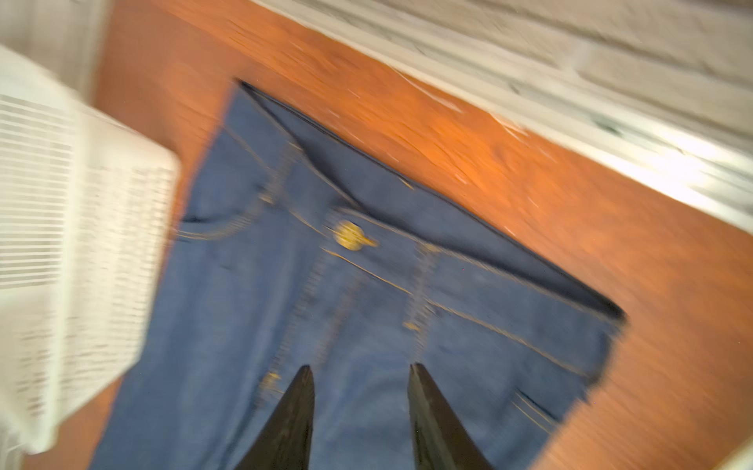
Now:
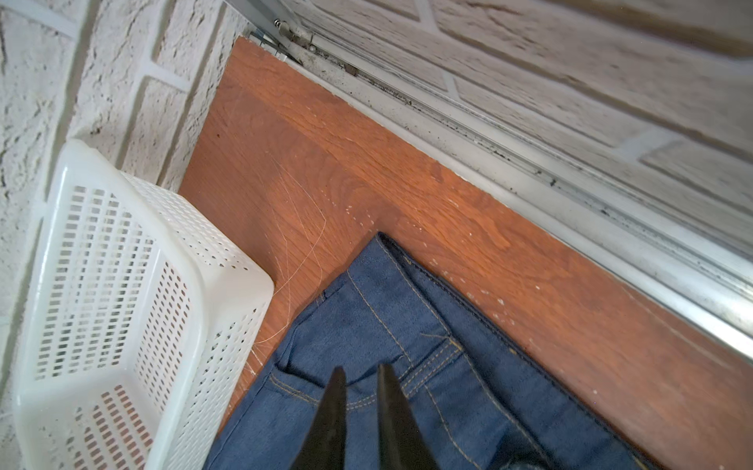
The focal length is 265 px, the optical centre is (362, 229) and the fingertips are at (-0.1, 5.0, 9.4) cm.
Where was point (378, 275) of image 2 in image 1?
[243, 115]
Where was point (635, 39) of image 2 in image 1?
out of view
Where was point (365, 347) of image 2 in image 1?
[243, 179]
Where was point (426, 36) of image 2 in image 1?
out of view
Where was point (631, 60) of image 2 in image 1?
out of view
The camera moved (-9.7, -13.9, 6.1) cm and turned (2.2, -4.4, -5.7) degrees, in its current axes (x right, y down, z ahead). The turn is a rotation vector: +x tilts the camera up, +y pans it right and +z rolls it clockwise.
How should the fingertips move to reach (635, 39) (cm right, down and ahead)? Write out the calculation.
In image 1: out of view, so can't triangulate
Depth by eye ≈ 8.2 cm
Right of the camera ≈ 8.5 cm
Down from the camera ≈ -5.5 cm
From the fingertips = (right, down, depth) - fingertips = (8.5, -5.5, 8.2) - (-0.1, 5.0, 9.4) = (8.6, -10.5, -1.2) cm
Would closing now pinch that exact spot? no
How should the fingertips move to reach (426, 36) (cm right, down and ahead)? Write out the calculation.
In image 1: out of view, so can't triangulate
Depth by eye ≈ 16.2 cm
Right of the camera ≈ 4.0 cm
Down from the camera ≈ -11.1 cm
From the fingertips = (right, down, depth) - fingertips = (4.0, -11.1, 16.2) - (-0.1, 5.0, 9.4) = (4.1, -16.1, 6.8) cm
Would closing now pinch that exact spot? no
